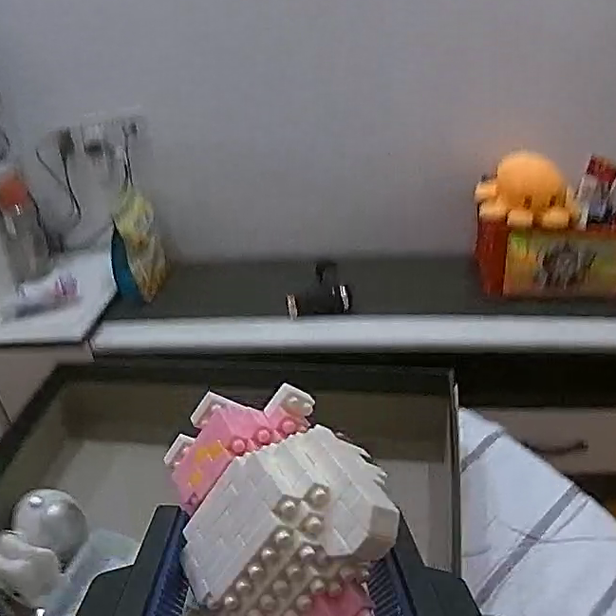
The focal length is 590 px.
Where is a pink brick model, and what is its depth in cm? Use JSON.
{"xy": [293, 517], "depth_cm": 9.4}
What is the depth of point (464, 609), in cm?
8.0
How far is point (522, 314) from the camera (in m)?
1.057
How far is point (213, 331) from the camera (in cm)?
111.7
